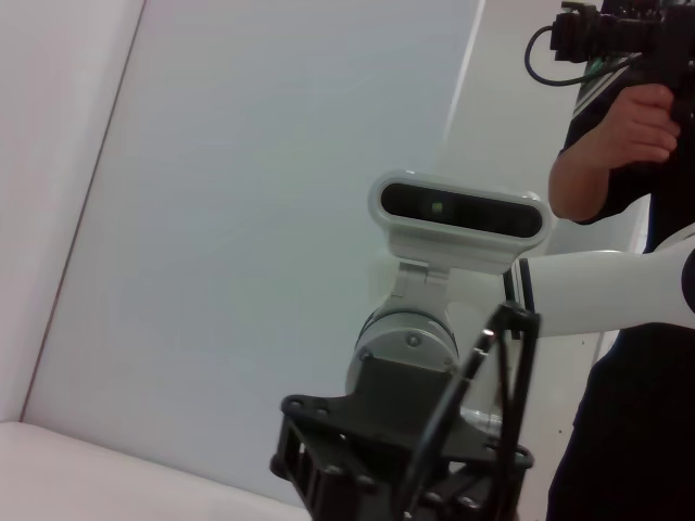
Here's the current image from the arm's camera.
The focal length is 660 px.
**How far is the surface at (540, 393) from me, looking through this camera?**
1.725 m.

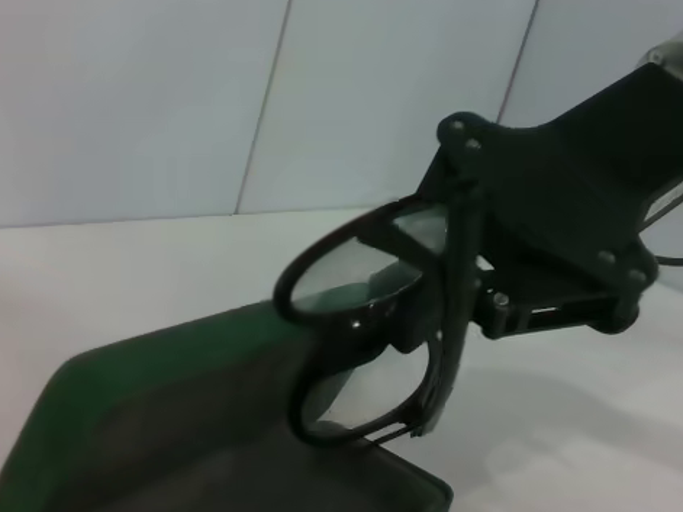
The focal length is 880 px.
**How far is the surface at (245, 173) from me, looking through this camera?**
0.644 m.

